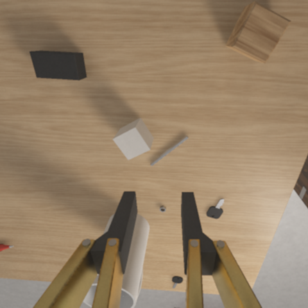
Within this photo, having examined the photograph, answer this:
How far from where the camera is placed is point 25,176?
0.322 metres

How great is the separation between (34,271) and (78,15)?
1.719 feet

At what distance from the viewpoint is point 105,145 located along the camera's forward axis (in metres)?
0.275

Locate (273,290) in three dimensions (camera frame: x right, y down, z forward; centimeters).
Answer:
(113.0, 129.3, 177.3)

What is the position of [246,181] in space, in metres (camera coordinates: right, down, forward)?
(0.133, 0.040, 0.274)

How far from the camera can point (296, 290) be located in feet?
5.663

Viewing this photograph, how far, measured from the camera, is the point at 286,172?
25.7 centimetres

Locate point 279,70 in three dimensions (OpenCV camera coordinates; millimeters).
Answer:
(133, -89, 198)

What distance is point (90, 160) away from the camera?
291 millimetres

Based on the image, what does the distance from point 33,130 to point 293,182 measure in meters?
0.367

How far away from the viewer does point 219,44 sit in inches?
7.69

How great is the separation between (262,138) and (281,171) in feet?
0.201

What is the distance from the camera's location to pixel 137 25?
198 mm

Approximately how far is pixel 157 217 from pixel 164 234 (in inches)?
1.84

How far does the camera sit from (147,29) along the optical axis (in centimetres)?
19.9

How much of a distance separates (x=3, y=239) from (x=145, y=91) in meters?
0.422

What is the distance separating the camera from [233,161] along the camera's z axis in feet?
0.853
